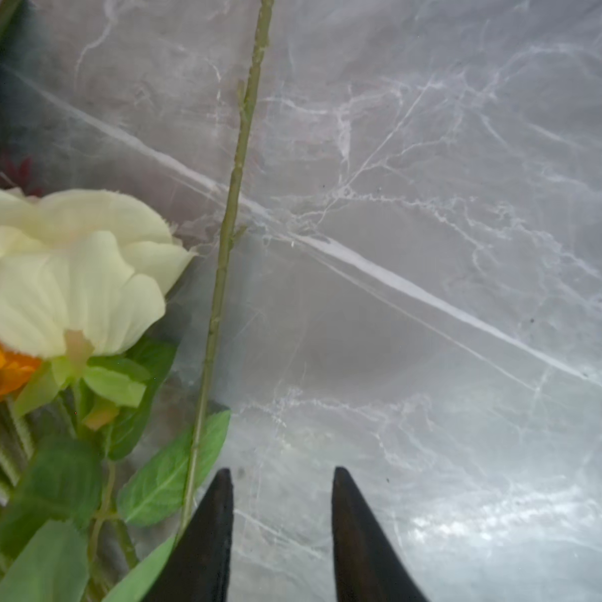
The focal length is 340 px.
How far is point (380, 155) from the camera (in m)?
0.131
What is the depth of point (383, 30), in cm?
12.7
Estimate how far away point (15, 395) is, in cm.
13.4
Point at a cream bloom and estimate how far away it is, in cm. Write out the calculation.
Location: (68, 302)
Endpoints: (52, 249), (82, 362)
Span in pixels = √((82 - 52)² + (362 - 249)²) = 117 px
Actual span ≈ 3.6 cm
Depth = focal length · actual span / span in pixels = 340 · 3.6 / 117 = 10.5 cm
